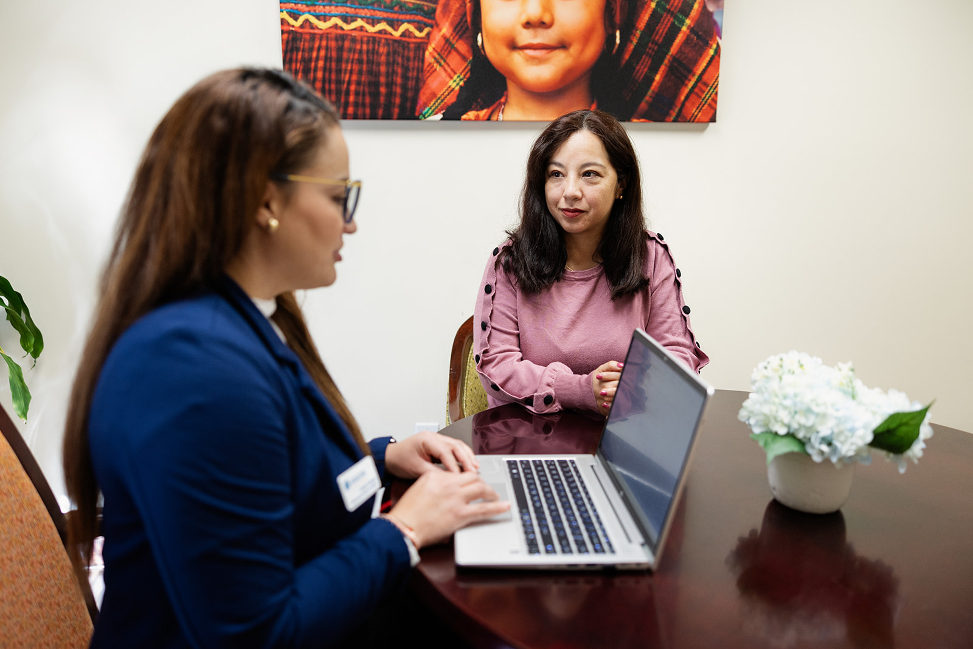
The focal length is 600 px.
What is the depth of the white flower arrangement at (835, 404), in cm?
91.6
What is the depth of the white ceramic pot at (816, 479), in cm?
97.4
